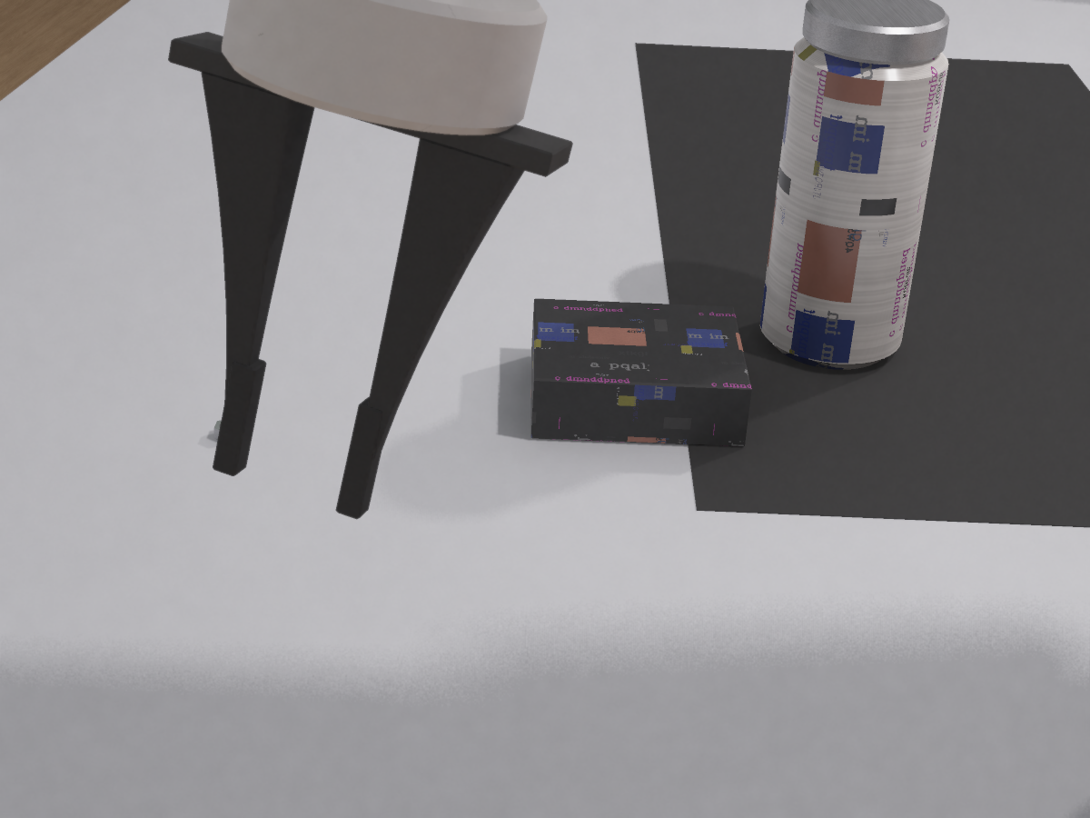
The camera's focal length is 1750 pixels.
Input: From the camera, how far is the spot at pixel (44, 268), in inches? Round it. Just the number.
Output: 32
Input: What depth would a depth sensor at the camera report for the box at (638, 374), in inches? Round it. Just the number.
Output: 27
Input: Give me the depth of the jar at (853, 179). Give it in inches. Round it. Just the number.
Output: 28
